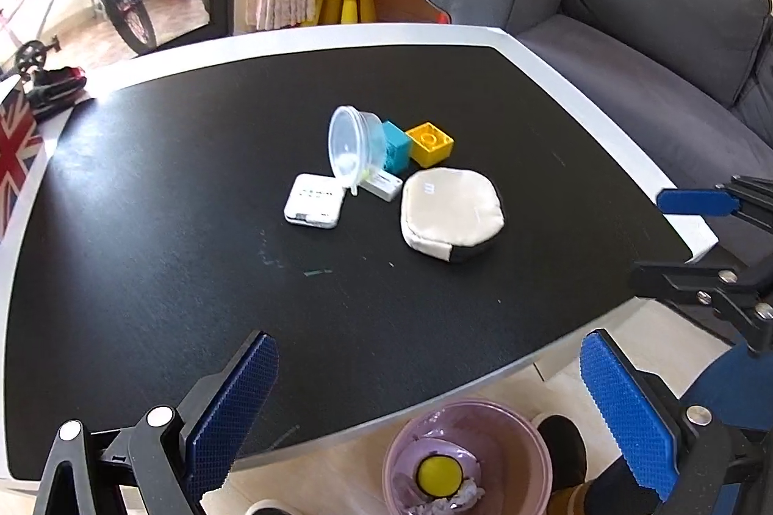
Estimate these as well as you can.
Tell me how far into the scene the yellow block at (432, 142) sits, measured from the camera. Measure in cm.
Estimated at 32 cm.
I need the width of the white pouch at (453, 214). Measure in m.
0.08 m or so.
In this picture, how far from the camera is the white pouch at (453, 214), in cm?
The depth is 27 cm.
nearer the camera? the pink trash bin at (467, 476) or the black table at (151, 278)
That's the black table.
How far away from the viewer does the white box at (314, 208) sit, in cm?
It's 26 cm away.
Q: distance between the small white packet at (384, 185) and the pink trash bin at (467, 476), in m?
0.52 m or so.
